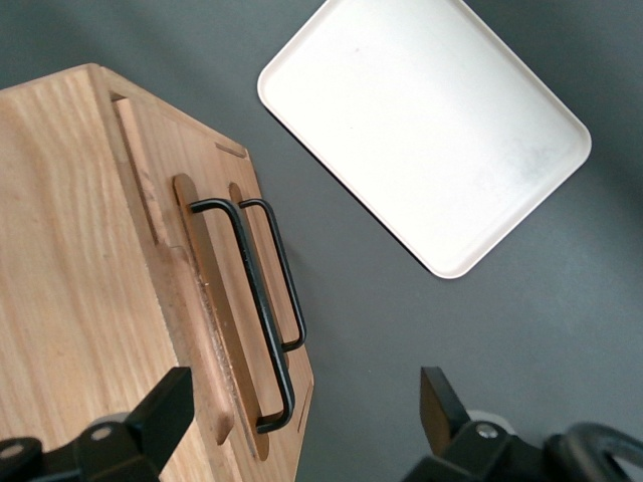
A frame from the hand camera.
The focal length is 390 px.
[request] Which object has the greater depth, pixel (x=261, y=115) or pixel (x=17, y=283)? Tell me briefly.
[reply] Farther: pixel (x=261, y=115)
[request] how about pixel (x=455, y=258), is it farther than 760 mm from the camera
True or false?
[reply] False
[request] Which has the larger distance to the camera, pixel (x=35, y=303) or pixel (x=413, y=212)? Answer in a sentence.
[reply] The more distant is pixel (x=413, y=212).
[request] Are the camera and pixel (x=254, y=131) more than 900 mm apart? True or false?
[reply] False
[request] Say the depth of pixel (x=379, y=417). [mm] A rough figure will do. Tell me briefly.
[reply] Roughly 559 mm.
